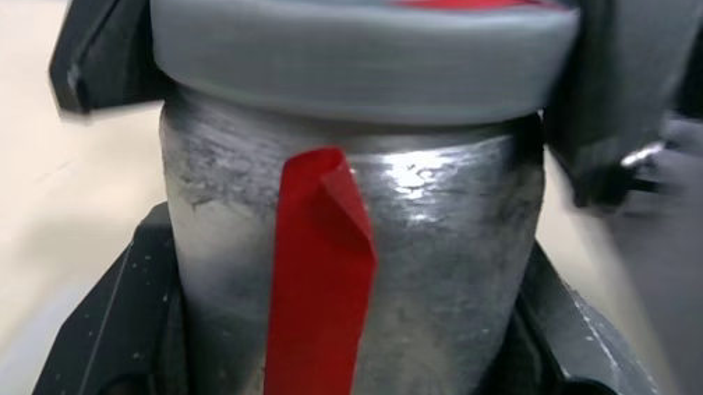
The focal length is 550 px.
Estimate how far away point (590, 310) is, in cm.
6.6
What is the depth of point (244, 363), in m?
0.06
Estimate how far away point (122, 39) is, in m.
0.06
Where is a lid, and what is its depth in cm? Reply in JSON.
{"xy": [364, 36], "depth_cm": 5.1}
